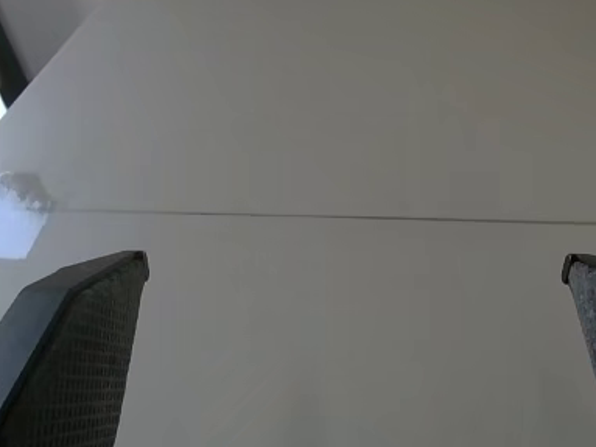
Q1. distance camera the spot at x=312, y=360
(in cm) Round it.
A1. The depth is 20 cm.

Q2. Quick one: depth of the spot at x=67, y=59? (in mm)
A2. Around 407 mm.

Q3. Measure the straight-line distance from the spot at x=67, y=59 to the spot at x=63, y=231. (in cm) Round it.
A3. Around 18 cm, point to point.

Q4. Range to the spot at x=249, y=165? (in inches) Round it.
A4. 11 in or so.

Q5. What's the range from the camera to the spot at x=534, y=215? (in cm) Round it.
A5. About 24 cm from the camera.

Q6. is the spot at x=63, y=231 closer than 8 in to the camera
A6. No.

